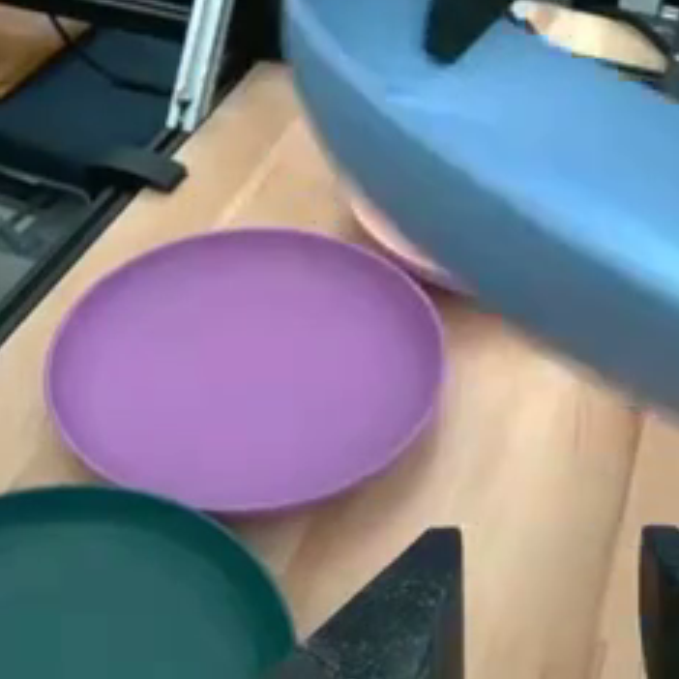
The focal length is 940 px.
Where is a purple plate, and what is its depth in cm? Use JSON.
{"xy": [250, 349], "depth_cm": 50.3}
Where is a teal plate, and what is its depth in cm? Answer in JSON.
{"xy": [50, 628], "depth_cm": 38.1}
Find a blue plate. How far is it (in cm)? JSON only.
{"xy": [625, 195], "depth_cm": 26.8}
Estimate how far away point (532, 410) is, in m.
0.49
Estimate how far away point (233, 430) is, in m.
0.46
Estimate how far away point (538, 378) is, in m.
0.51
